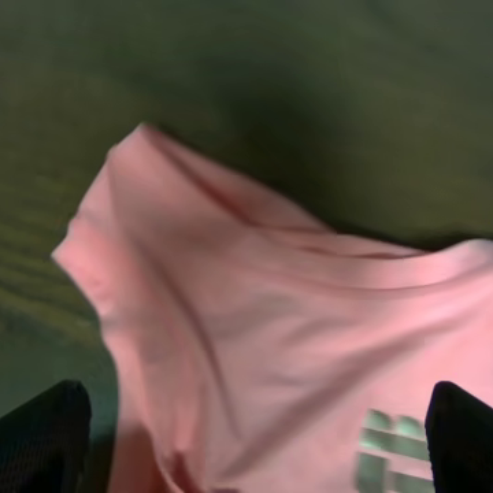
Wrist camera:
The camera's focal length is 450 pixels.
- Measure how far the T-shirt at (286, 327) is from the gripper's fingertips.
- 135 mm
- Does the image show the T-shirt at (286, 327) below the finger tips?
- no
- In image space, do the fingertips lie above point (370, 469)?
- yes
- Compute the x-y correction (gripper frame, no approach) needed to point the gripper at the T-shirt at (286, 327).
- right by 18 mm, down by 66 mm
